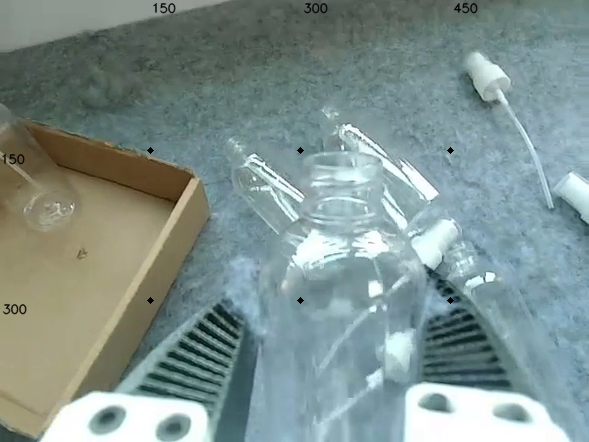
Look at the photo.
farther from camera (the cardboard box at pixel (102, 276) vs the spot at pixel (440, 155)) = the spot at pixel (440, 155)
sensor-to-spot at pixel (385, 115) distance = 36 cm
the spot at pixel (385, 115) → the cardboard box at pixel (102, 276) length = 26 cm
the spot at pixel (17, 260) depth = 28 cm
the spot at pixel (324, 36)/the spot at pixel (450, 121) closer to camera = the spot at pixel (450, 121)
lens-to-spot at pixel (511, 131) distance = 35 cm
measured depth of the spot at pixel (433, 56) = 40 cm
